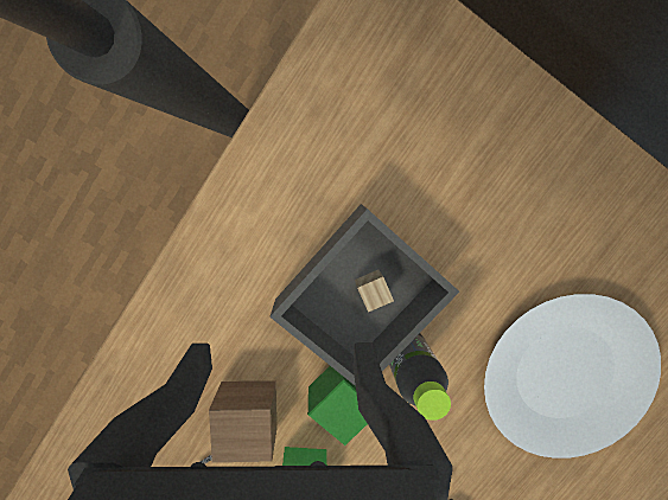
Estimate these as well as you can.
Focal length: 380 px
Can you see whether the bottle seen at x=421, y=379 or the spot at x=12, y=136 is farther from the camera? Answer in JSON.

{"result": "spot at x=12, y=136"}

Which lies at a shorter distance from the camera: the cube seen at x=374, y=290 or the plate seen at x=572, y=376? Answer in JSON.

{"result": "cube"}

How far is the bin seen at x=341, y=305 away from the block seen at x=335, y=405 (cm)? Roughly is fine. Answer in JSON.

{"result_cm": 10}

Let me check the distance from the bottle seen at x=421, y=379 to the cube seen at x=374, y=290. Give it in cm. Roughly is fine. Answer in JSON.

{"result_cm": 10}

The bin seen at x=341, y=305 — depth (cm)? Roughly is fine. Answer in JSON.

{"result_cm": 43}

